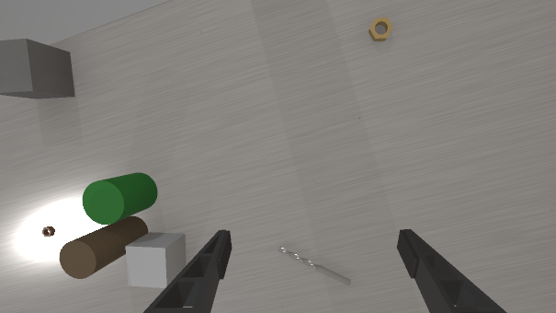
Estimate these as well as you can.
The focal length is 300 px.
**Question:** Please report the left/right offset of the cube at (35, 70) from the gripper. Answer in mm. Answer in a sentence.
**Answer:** The TCP must translate sideways to align with the cube at (35, 70), by 225 mm to the left.

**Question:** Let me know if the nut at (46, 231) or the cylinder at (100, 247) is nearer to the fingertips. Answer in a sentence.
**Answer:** Out of the nut at (46, 231) and the cylinder at (100, 247), the TCP is closer to the cylinder.

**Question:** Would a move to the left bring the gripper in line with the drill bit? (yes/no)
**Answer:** No

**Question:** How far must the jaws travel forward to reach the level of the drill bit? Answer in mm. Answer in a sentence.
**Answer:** Depth-wise, along the approach, the drill bit lies in front of the fingers by 87 mm.

